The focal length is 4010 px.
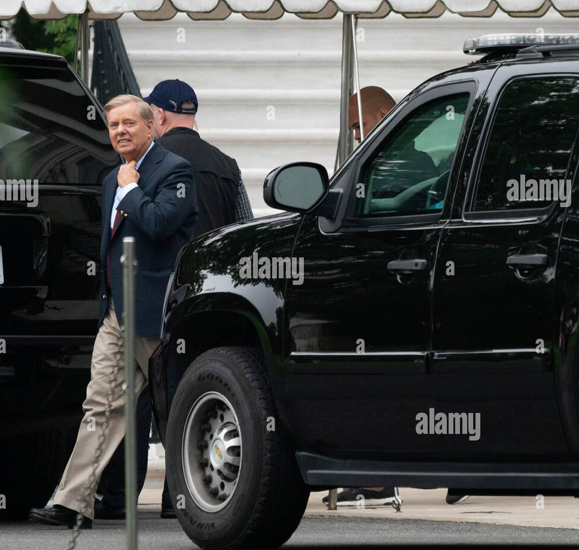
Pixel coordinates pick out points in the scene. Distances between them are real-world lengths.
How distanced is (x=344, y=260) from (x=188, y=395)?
1.41 m

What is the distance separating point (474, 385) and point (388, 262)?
0.92 metres

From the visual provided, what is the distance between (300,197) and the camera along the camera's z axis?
52.0 ft

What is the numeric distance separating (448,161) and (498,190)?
0.67m

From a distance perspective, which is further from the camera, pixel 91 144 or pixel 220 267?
pixel 91 144

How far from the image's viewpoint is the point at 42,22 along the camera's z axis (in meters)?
39.5

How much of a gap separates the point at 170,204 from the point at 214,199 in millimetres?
2647

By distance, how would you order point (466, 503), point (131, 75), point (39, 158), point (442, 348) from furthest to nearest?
point (131, 75)
point (466, 503)
point (39, 158)
point (442, 348)

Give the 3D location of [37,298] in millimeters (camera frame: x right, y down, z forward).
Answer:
(-1182, 112, 18838)

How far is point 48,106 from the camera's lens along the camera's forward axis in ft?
60.9

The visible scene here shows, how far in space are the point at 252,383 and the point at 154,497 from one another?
9413mm

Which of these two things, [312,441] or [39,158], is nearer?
[312,441]

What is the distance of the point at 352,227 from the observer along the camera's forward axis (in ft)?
51.6

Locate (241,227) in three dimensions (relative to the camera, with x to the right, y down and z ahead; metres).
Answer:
(-0.20, -0.20, 16.83)

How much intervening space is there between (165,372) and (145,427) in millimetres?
3367

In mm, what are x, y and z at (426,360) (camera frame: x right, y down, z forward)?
(506, 316, 14829)

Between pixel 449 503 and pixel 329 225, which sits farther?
pixel 449 503

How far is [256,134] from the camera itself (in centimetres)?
3460

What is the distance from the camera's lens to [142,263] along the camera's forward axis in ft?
61.4

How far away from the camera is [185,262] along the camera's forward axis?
17.3 m

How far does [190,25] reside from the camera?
37478 millimetres

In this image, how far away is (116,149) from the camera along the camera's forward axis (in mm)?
18703

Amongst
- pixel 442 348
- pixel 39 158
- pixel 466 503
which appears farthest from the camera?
pixel 466 503
